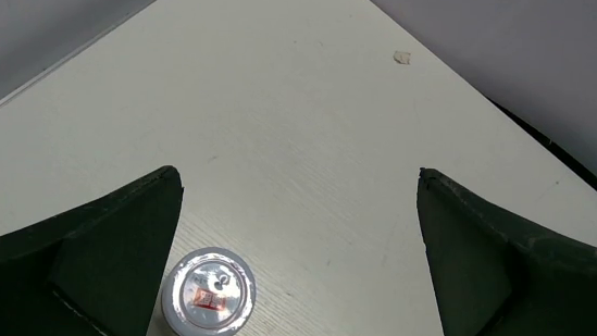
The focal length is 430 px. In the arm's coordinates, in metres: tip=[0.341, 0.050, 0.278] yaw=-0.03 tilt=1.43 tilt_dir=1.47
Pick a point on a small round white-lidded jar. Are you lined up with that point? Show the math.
Small round white-lidded jar: pixel (208, 294)
Where the gripper would land if lowered straight down: (197, 271)
Offset right in the image ≈ 0.009 m
Offset up in the image ≈ -0.014 m
Image right, in the arm's axes = (cos(yaw), sin(yaw)) = (cos(-0.03), sin(-0.03)) = (1.000, -0.030)
Image up, in the arm's axes = (-sin(yaw), cos(yaw)) = (0.030, 1.000)
Move = offset right × image right + offset up × image up = 0.009 × (1.000, -0.030) + (-0.014) × (0.030, 1.000) = (0.009, -0.014) m
Goal = tip + move = (0.341, 0.050) + (0.009, -0.014) = (0.350, 0.036) m
Distance to move = √(0.009² + (-0.014)²) = 0.017 m
Lined up (within 0.02 m)? 0.017 < 0.02, so yes
